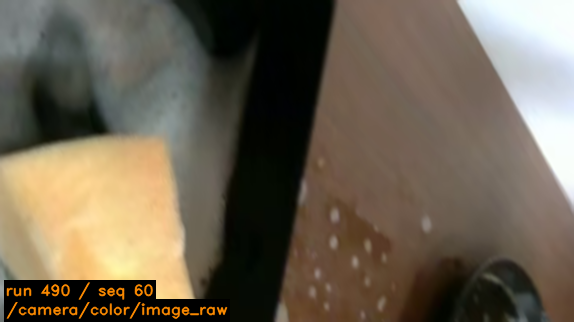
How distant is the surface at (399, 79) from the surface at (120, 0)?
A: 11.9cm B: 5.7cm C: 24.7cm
C

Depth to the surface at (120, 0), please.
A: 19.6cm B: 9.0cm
A

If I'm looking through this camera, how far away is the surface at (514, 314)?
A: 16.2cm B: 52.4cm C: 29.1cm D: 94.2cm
B

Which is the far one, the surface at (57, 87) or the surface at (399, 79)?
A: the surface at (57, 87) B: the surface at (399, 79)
B

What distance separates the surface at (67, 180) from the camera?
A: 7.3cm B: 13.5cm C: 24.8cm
B

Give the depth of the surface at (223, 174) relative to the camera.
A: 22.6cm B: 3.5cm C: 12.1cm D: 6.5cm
A

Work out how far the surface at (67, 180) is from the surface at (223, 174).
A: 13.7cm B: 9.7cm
B

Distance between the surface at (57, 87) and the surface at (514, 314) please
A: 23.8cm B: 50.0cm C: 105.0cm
B

